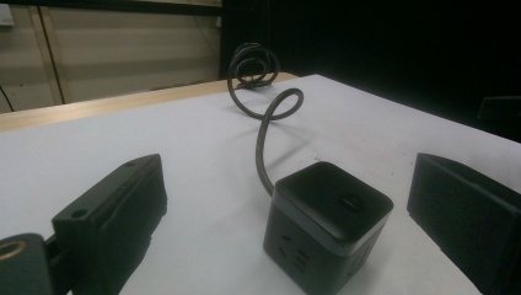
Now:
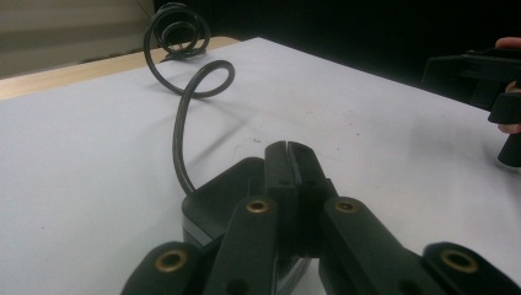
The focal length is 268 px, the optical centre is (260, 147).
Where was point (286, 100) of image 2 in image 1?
[343, 128]
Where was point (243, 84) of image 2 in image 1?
[304, 112]
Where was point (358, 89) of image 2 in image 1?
[412, 124]
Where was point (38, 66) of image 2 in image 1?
[121, 91]
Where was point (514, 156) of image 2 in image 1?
out of view
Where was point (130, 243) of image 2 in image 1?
[220, 221]
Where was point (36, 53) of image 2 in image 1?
[121, 80]
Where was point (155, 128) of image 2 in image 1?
[233, 140]
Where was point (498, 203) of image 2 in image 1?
out of view
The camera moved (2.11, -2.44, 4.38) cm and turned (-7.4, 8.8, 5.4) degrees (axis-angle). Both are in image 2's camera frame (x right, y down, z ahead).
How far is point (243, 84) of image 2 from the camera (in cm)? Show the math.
In image 1: (304, 112)
Lens distortion: small
Corrected for the turn = (304, 112) rotated by (7.4, -8.8, -5.4) degrees = (258, 75)
Parallax in x = 258 − 243 = 15 px
Pixels from centre = 258 − 260 = -2 px
Depth = (focal length × move right − pixels from centre × move ahead) / parallax = (268 × 2.11 − (-2) × 4.38) / 15 = (565.48 − (-8.76)) / 15 = 574.24 / 15 = 38.3 cm
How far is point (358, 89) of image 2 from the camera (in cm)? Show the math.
In image 1: (412, 124)
Lens distortion: small
Corrected for the turn = (412, 124) rotated by (7.4, -8.8, -5.4) degrees = (360, 80)
Parallax in y = 80 − 89 = -9 px, too small to triangulate
Estimated depth ≈ 42.1 cm
